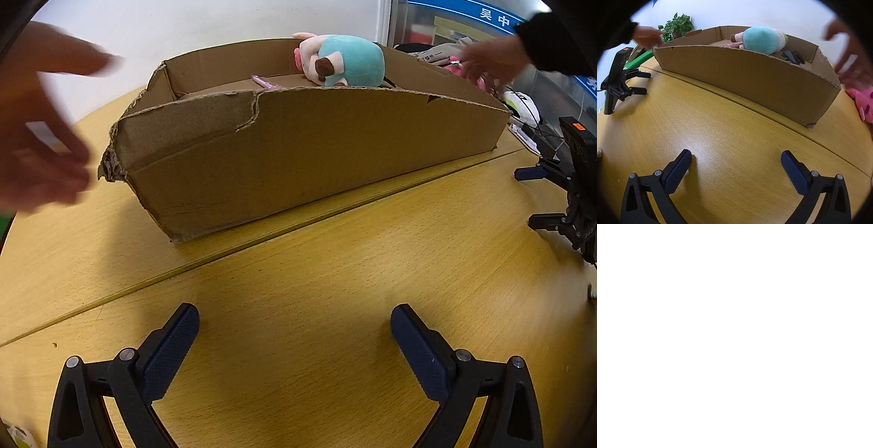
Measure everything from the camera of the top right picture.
**closest to cam between point (716, 204) and point (701, 130)?**
point (716, 204)

**From where the camera sits, does point (814, 96) lie nearer than the shallow brown cardboard box located at (752, 81)?**
yes

**Tell me the distance from the viewpoint to the yellow wood-grain table located at (717, 138).**
0.114 m

**Tell me how far into the scene point (785, 99) sits, measured from the camera.**
0.108 m

**What is the distance between the camera and point (798, 138)?**
0.107 m

